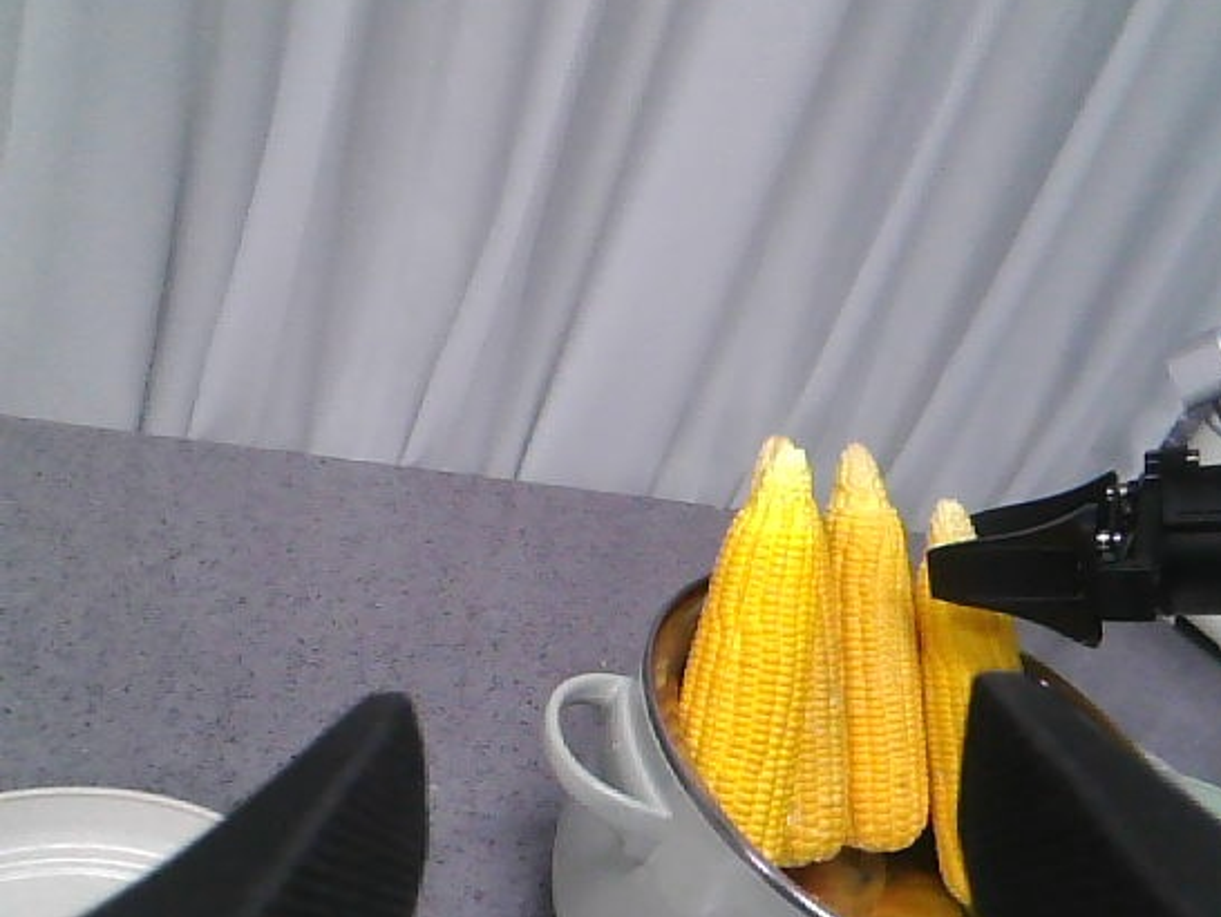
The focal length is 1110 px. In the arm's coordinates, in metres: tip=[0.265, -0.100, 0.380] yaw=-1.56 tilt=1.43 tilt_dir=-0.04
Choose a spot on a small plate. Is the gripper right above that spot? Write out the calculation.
Small plate: at (77, 844)
Where the gripper would land: below the image
Error right in the image: about -0.131 m
Error up in the image: about 0.202 m
Image right, in the arm's axes = (cos(yaw), sin(yaw)) = (cos(-1.56), sin(-1.56)) = (0.011, -1.000)
Image up, in the arm's axes = (-sin(yaw), cos(yaw)) = (1.000, 0.011)
Move = error right * image right + error up * image up = -0.131 * (0.011, -1.000) + 0.202 * (1.000, 0.011) = (0.201, 0.133) m
New position = tip + move = (0.265, -0.100) + (0.201, 0.133) = (0.466, 0.033) m
Length of the move = sqrt(0.201^2 + 0.133^2) = 0.241 m
Lined up (within 0.02 m)? 0.241 >= 0.02, so no
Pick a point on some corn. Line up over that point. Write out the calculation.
Corn: at (882, 705)
Where the gripper would land: below the image
Error right in the image: about 0.163 m
Error up in the image: about 0.281 m
Image right, in the arm's axes = (cos(yaw), sin(yaw)) = (cos(-1.56), sin(-1.56)) = (0.011, -1.000)
Image up, in the arm's axes = (-sin(yaw), cos(yaw)) = (1.000, 0.011)
Move = error right * image right + error up * image up = 0.163 * (0.011, -1.000) + 0.281 * (1.000, 0.011) = (0.283, -0.160) m
New position = tip + move = (0.265, -0.100) + (0.283, -0.160) = (0.548, -0.260) m
Length of the move = sqrt(0.283^2 + (-0.160)^2) = 0.325 m
Lined up before the move (within 0.02 m)? 0.325 >= 0.02, so no
